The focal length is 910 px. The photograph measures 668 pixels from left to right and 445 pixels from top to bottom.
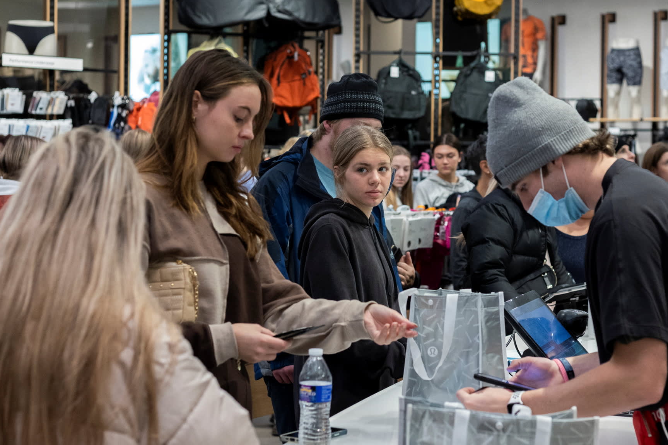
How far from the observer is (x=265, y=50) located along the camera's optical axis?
29.5 feet

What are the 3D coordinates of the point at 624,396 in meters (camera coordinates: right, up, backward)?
(0.52, -0.31, -1.63)

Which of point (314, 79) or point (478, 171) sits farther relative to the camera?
point (314, 79)

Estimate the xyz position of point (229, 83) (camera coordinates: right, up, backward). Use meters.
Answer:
(-0.23, 0.30, -2.00)

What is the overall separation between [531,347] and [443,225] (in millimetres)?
3623

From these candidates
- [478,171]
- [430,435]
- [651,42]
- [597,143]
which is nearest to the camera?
[430,435]

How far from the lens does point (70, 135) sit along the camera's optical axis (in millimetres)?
1345

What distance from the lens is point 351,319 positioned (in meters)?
2.14

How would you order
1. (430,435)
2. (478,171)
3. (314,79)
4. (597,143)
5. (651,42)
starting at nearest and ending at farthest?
(430,435), (597,143), (478,171), (314,79), (651,42)

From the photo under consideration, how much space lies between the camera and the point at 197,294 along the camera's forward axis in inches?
74.1

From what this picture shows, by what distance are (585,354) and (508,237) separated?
151cm

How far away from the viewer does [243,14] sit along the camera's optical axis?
831 centimetres

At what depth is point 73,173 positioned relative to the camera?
50.8 inches

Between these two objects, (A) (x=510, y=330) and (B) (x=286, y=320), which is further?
(A) (x=510, y=330)

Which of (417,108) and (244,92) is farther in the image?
(417,108)

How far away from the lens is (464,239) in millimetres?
4242

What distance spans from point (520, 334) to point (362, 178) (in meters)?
0.65

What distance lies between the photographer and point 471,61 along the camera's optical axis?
31.3 feet

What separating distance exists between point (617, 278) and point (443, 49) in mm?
8166

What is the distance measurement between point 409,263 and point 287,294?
141 cm

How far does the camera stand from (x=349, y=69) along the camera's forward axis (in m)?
12.6

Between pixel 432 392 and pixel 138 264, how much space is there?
1081mm

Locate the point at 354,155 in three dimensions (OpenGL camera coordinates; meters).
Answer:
(0.06, 0.20, -2.76)
